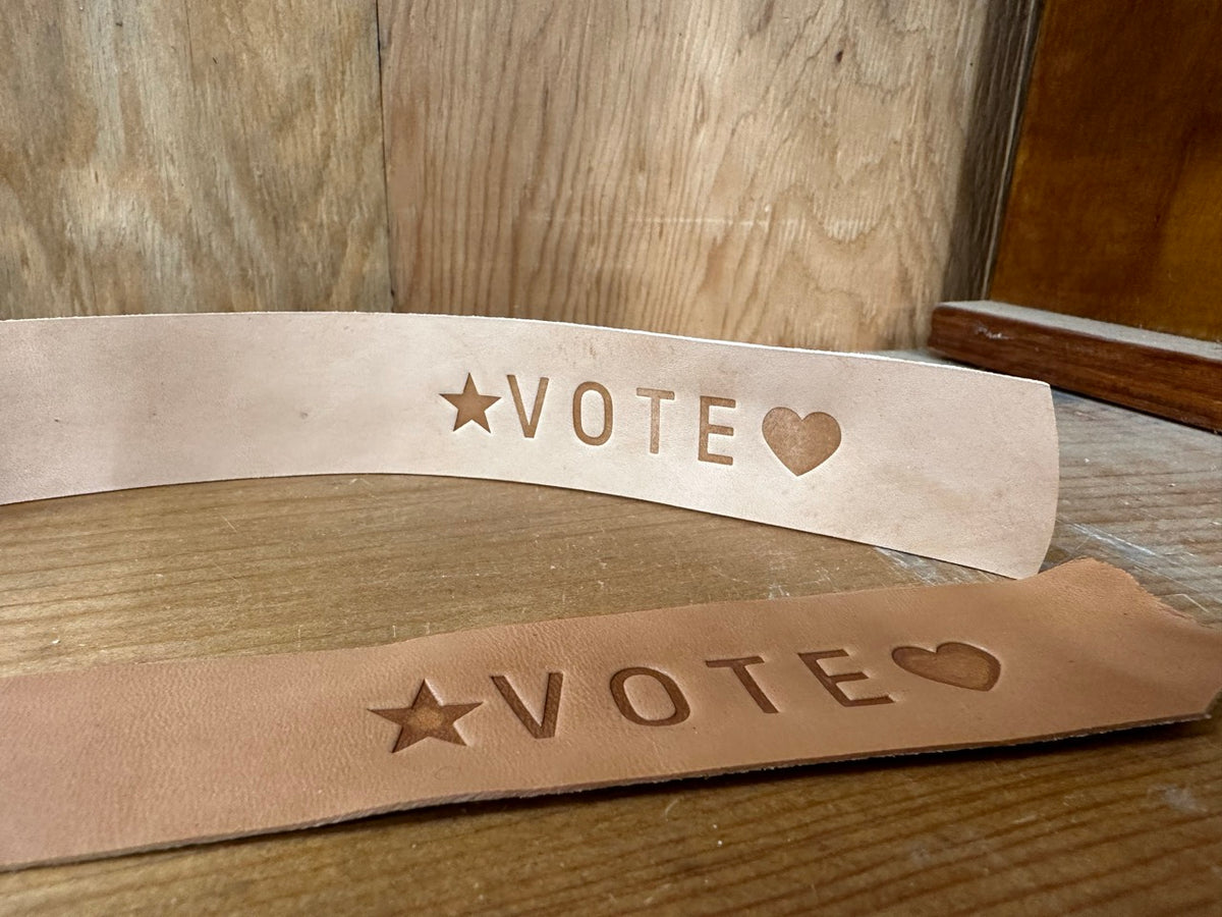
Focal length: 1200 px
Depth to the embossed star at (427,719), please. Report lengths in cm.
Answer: 13.0 cm
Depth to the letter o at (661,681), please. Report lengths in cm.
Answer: 13.9 cm
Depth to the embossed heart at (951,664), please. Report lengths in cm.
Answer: 14.4 cm
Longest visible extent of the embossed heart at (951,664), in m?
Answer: 0.013 m
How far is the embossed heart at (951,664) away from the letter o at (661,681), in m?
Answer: 0.035 m
